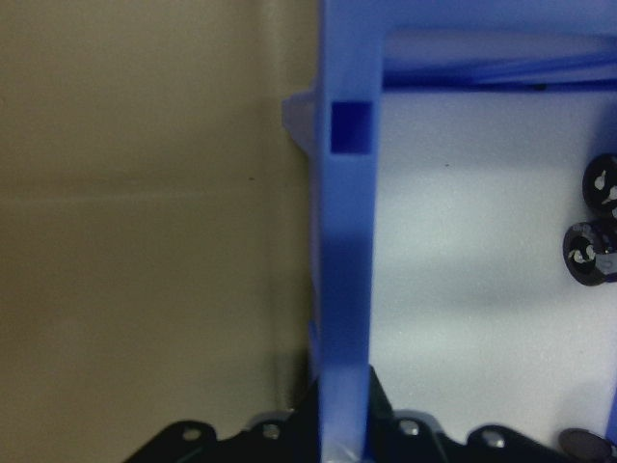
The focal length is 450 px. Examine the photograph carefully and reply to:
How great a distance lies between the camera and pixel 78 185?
19.1 cm

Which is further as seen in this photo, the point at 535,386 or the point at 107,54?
the point at 535,386

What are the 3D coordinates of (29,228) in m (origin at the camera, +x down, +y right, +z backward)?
(-0.001, -0.122, -0.192)

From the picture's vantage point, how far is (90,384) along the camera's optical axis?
0.21 metres

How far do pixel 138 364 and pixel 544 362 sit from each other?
0.741ft

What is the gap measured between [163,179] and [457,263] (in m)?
0.15

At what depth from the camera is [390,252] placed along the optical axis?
0.23 meters

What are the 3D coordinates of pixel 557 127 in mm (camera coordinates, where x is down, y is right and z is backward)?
(-53, 125, -227)

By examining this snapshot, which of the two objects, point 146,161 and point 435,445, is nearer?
point 435,445

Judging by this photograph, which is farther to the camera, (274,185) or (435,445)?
(274,185)

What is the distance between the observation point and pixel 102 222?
19.6cm

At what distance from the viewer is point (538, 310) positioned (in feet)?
0.83

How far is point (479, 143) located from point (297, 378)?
150 mm

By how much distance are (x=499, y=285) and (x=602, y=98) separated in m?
0.11

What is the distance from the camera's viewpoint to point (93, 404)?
215 mm

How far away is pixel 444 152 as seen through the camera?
22.0 cm

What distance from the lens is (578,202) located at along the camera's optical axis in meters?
0.24

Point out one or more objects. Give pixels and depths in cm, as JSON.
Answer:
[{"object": "blue wall", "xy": [344, 242], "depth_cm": 11.0}]
